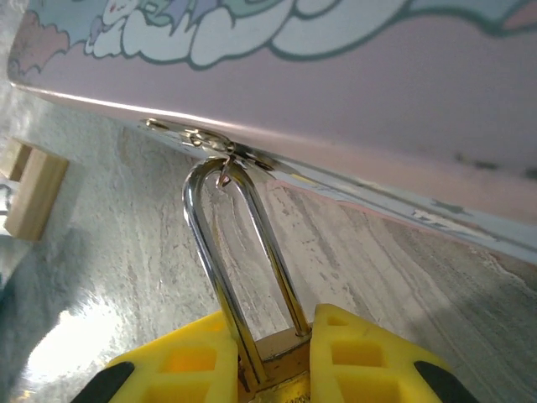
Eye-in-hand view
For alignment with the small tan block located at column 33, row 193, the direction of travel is left.
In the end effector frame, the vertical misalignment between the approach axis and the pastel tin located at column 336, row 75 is 2.7 inches up.
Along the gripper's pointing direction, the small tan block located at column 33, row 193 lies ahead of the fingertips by 5.2 inches.
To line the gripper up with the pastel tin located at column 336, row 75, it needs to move 0.3 inches right.
